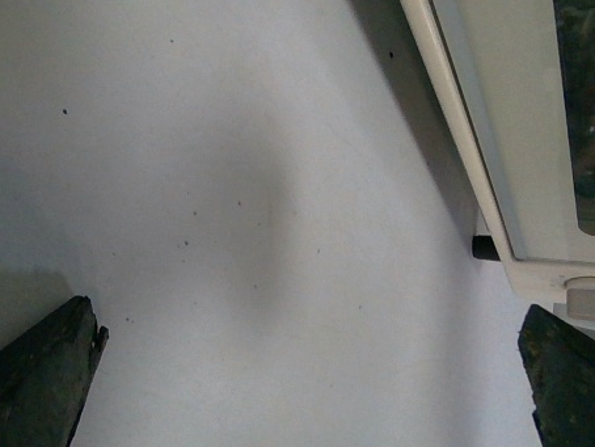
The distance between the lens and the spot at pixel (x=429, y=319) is 30.0 centimetres.
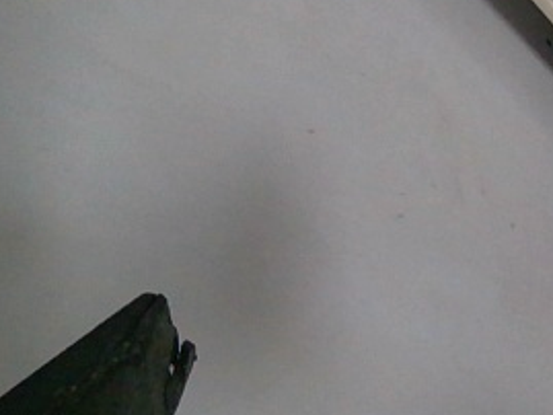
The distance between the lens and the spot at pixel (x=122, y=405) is 8.9 centimetres.
